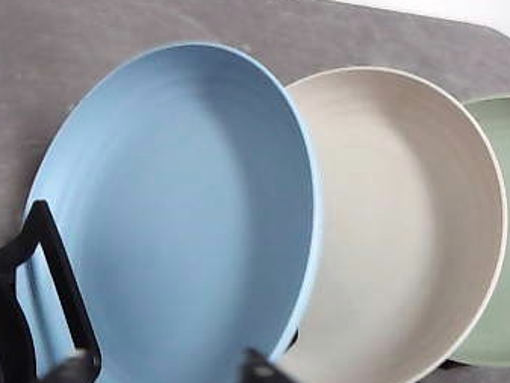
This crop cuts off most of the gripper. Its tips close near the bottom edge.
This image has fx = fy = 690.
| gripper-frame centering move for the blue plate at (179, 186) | right: 0.3 in; down: 1.3 in |
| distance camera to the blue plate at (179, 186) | 14.6 in |
